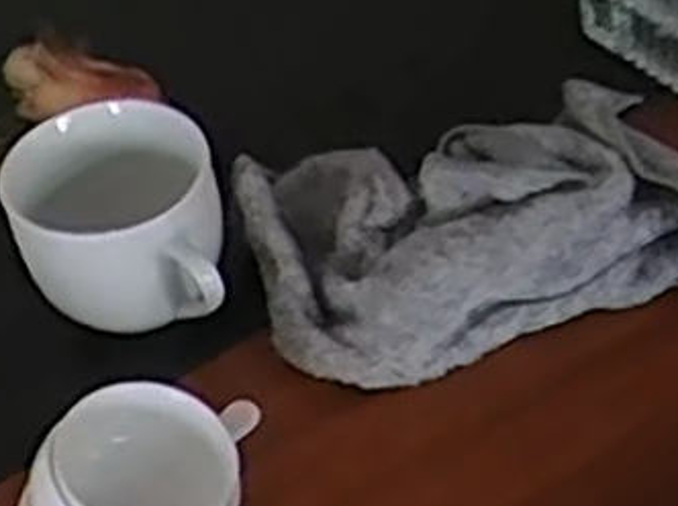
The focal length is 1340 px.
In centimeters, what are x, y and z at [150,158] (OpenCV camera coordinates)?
(-6.9, -3.5, 49.8)

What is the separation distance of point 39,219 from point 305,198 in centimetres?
10.7

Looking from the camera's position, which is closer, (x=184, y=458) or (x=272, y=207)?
(x=184, y=458)

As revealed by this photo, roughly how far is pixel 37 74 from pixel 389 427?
0.23m

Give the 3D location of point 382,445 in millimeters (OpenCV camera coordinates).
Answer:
(16, 68, 472)

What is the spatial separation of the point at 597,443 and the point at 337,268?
0.382 ft

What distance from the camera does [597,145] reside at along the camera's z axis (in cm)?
52.0

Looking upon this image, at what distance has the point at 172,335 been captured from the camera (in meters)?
0.51

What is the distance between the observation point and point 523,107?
0.63 metres

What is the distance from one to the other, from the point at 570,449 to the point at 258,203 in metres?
0.15

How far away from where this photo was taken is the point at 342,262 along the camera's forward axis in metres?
0.51

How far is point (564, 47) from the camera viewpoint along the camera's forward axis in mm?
619

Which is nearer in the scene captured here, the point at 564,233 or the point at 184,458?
the point at 184,458

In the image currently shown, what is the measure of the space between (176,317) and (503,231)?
0.416 feet

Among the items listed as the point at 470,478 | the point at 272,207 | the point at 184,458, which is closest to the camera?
the point at 184,458

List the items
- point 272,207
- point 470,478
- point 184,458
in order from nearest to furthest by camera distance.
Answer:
point 184,458
point 470,478
point 272,207

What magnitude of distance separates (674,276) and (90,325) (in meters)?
0.22

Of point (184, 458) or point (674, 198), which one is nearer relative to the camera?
point (184, 458)

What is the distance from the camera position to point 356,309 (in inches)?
18.92

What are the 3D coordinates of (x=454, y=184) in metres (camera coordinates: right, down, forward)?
(0.043, -0.025, 0.493)

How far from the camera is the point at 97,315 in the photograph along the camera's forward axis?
1.657 feet

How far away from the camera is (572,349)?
1.604 ft

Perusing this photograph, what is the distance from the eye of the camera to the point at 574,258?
0.49 metres
